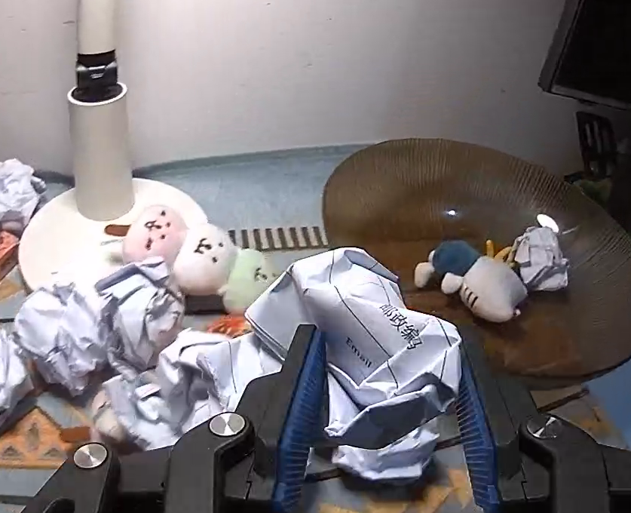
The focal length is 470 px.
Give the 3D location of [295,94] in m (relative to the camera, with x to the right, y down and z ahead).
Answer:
(-0.021, -0.146, 0.406)

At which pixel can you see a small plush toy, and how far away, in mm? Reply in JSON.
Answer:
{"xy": [474, 281], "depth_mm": 328}

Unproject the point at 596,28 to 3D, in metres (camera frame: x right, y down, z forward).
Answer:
(0.229, -0.189, 0.298)

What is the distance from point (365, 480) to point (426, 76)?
364 mm

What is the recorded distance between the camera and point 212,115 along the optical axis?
1.311ft

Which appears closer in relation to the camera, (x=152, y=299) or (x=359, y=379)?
(x=359, y=379)

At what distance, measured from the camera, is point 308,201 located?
0.434m

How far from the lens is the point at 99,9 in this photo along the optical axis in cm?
25.0

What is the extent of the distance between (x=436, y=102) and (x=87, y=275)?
0.362 meters

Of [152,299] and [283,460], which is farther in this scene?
[152,299]

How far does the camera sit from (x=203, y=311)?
1.047ft

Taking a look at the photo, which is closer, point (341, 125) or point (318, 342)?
point (318, 342)

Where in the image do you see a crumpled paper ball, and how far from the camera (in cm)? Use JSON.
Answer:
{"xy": [380, 357], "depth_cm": 11.3}

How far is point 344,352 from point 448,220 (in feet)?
1.109

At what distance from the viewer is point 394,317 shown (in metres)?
0.115

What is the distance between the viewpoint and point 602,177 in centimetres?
46.2

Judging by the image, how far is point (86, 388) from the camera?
25.6cm

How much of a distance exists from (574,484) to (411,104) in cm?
42.9

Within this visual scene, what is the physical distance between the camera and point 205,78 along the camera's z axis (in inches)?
14.74
